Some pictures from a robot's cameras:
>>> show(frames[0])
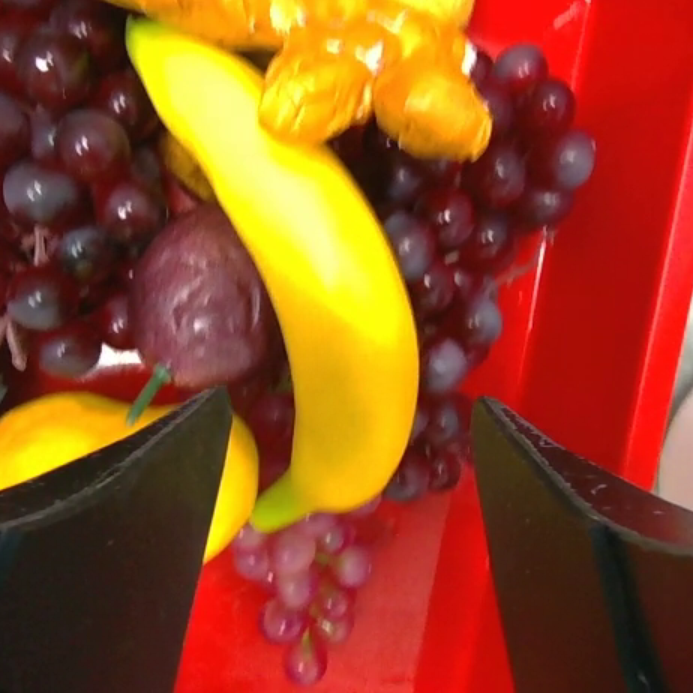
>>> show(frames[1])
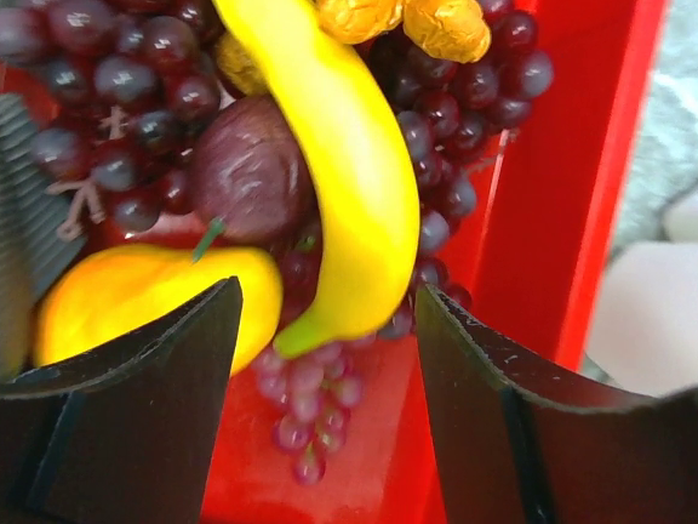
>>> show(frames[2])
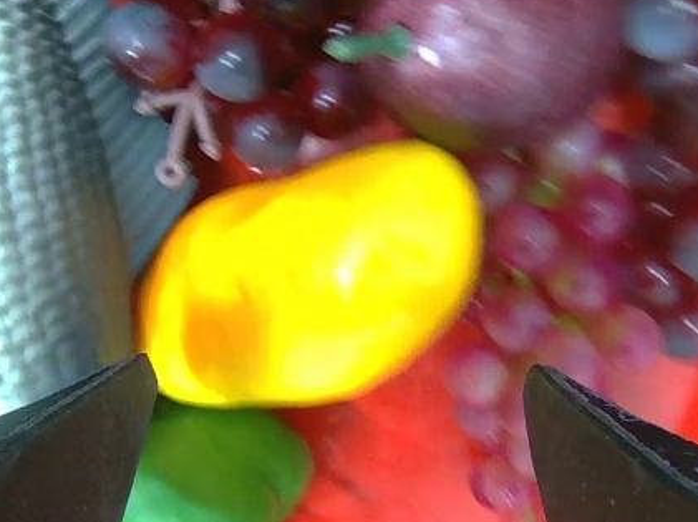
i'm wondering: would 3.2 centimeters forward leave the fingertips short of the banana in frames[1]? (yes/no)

yes

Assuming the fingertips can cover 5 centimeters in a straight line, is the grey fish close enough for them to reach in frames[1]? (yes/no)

no

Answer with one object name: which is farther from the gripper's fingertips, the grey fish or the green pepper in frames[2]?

the grey fish

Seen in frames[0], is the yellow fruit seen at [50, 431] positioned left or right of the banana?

left

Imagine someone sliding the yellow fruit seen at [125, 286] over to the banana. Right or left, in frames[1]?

right

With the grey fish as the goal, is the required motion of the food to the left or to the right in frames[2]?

left

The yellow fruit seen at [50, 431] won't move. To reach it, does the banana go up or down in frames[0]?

down

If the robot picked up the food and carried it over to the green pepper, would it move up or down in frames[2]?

down

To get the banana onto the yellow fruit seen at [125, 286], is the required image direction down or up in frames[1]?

down

